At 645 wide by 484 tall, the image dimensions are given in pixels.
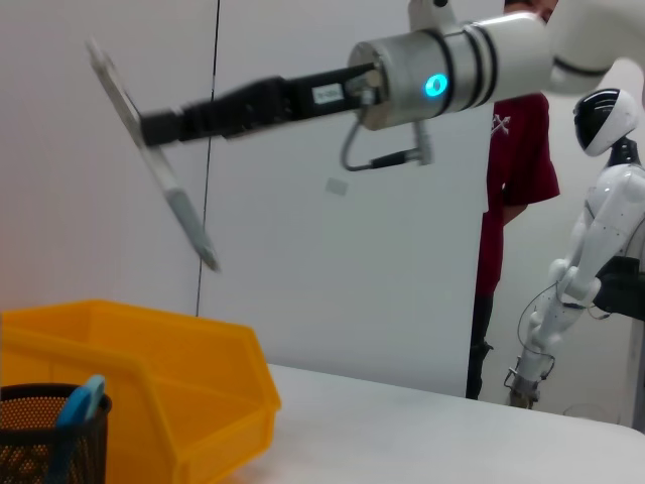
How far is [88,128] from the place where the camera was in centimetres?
79.4

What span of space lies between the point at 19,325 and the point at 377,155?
50.8 centimetres

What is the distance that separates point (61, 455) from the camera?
0.321 meters

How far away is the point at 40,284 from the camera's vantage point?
776 mm

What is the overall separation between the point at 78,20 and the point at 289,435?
0.560m

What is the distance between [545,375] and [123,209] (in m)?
1.519

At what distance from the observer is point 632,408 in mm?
1850

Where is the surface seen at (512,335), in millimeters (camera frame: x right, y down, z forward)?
(757, 349, 2376)

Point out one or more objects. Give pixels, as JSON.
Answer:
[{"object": "pen", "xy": [150, 157]}]

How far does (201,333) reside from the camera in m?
0.542

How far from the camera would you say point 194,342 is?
54.5 centimetres

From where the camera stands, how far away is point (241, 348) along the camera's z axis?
0.522 metres

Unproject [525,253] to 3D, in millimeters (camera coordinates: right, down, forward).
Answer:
(805, 35, 2368)

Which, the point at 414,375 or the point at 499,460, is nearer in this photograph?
the point at 499,460

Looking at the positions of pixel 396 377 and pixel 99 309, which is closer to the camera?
pixel 99 309

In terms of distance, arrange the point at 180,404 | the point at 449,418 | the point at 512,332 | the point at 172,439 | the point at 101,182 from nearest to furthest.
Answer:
1. the point at 172,439
2. the point at 180,404
3. the point at 449,418
4. the point at 101,182
5. the point at 512,332

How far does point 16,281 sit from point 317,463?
0.446m

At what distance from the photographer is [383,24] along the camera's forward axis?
840mm
